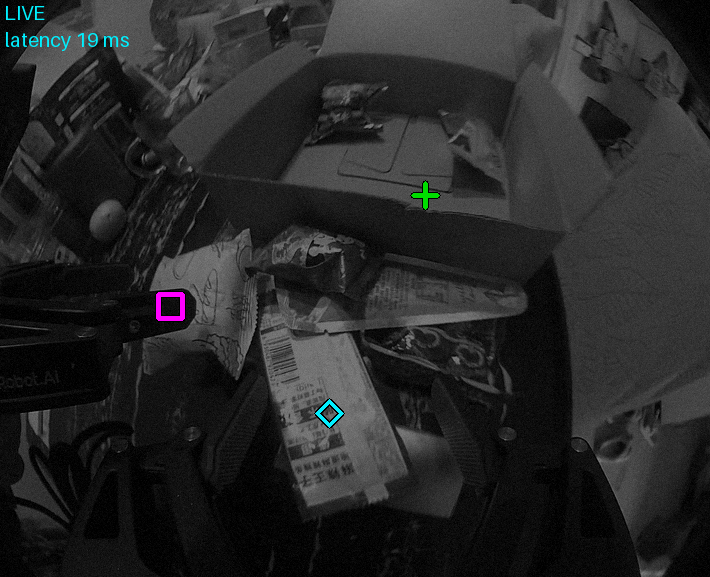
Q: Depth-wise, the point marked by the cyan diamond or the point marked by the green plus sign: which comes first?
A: The point marked by the cyan diamond
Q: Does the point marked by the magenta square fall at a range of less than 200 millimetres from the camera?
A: Yes
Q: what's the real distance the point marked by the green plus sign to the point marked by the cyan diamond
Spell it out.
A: One hundred ninety-four millimetres
